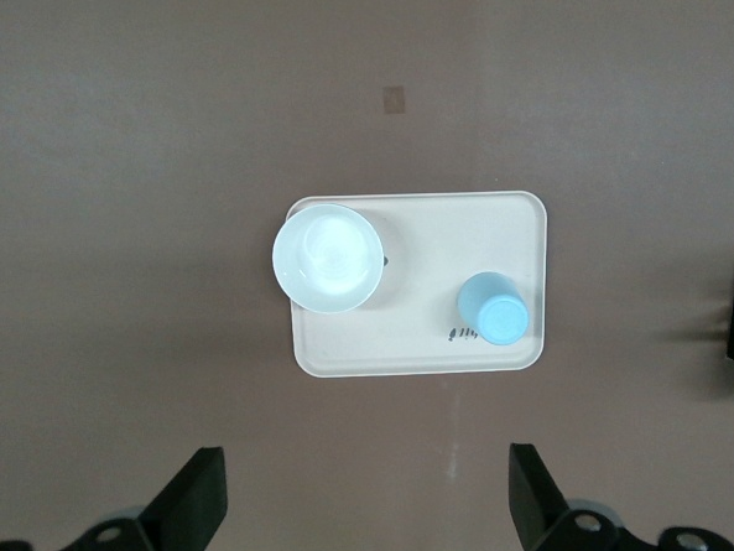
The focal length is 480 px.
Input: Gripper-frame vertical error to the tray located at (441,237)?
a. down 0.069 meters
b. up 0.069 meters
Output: b. up 0.069 meters
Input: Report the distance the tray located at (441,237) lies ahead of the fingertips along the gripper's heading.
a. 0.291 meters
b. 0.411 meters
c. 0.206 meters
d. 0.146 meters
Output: b. 0.411 meters
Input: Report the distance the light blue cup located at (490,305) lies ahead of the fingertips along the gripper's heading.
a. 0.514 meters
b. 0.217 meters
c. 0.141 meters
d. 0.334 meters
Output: d. 0.334 meters
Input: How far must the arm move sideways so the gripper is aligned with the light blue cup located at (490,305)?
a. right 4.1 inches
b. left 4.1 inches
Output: a. right 4.1 inches
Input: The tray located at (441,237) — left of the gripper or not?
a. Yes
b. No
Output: b. No
